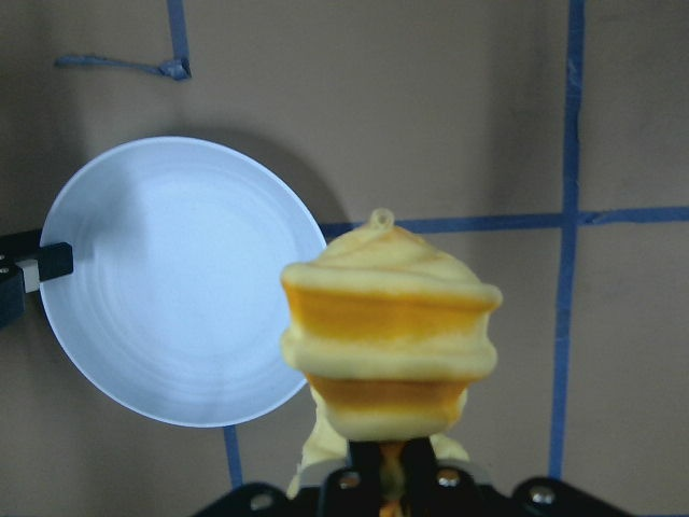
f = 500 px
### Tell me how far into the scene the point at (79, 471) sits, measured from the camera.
~40.5 cm

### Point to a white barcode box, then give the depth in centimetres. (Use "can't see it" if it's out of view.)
can't see it

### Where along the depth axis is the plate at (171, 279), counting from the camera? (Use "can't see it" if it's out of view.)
~35.4 cm

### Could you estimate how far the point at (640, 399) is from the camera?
~35.8 cm

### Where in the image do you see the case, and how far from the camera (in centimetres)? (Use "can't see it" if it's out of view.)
can't see it

